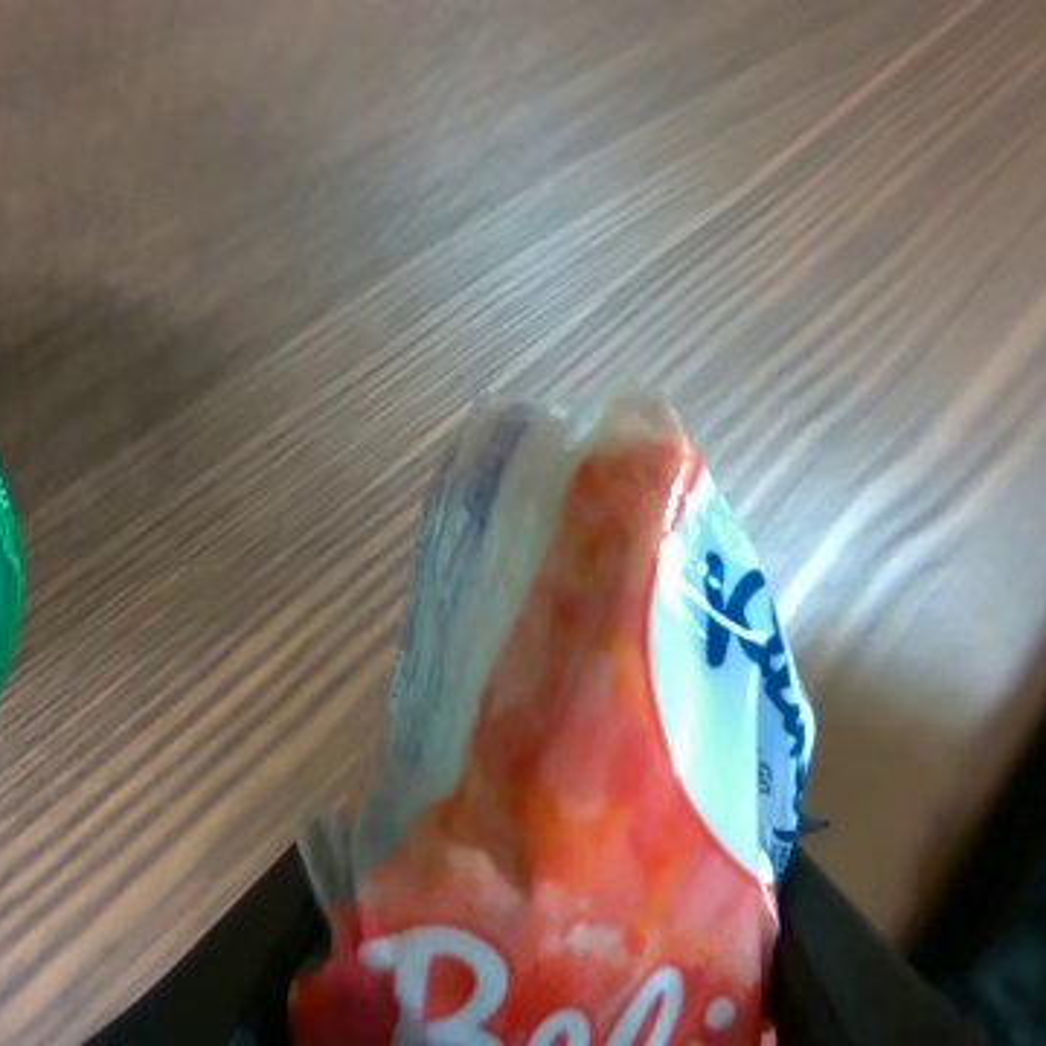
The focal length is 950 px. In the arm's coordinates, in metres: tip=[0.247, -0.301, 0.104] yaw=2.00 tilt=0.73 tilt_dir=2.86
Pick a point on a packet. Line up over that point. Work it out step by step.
Packet: pixel (550, 867)
Where the gripper would land: (537, 858)
Gap right in the image ~ -0.013 m
Gap up in the image ~ 0.007 m
Image right, in the arm's axes = (cos(yaw), sin(yaw)) = (cos(2.00), sin(2.00)) = (-0.416, 0.909)
Image up, in the arm's axes = (-sin(yaw), cos(yaw)) = (-0.909, -0.416)
Move = gap right * image right + gap up * image up = -0.013 * (-0.416, 0.909) + 0.007 * (-0.909, -0.416) = (-0.001, -0.015) m
New position = tip + move = (0.247, -0.301) + (-0.001, -0.015) = (0.246, -0.316) m
Distance to move = sqrt((-0.001)**2 + (-0.015)**2) = 0.015 m
Already lined up (within 0.02 m)? 0.015 < 0.02, so yes
